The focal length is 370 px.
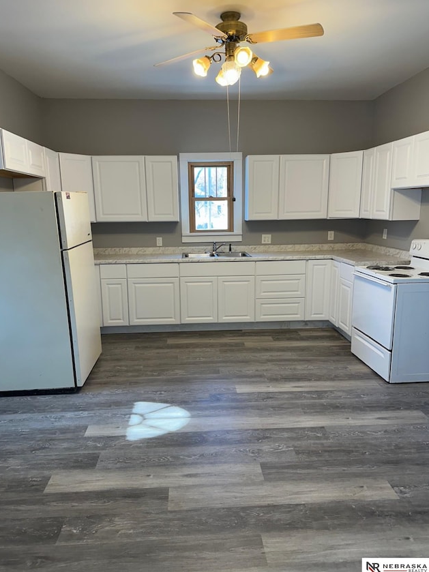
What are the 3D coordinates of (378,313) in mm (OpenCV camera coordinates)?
(1374, 234, 3098)

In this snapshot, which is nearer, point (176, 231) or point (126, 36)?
point (126, 36)

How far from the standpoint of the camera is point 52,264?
2.73 meters

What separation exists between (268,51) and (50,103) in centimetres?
260

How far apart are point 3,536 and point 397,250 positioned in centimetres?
400

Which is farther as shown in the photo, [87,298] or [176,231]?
[176,231]

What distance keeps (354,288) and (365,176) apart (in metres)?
1.31

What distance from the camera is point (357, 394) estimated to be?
2.84 m

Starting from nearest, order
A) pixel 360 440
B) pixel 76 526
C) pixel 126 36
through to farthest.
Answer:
pixel 76 526 → pixel 360 440 → pixel 126 36

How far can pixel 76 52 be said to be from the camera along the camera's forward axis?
2.98m

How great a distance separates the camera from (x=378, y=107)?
4.33 meters

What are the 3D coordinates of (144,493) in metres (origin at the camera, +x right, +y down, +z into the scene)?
(-0.35, 1.06, 1.89)

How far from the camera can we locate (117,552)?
156 cm

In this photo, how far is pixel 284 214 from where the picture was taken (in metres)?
4.31

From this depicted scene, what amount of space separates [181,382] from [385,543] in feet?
6.06

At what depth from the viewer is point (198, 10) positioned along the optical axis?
2.40 m

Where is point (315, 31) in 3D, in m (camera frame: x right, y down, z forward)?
(0.57, -1.45, 2.10)

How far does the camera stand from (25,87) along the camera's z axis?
379 centimetres

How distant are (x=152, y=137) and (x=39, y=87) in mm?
1242

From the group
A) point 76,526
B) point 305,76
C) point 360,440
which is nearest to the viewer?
point 76,526

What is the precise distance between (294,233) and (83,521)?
149 inches

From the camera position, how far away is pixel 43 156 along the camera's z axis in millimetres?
3462

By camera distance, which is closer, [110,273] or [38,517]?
[38,517]
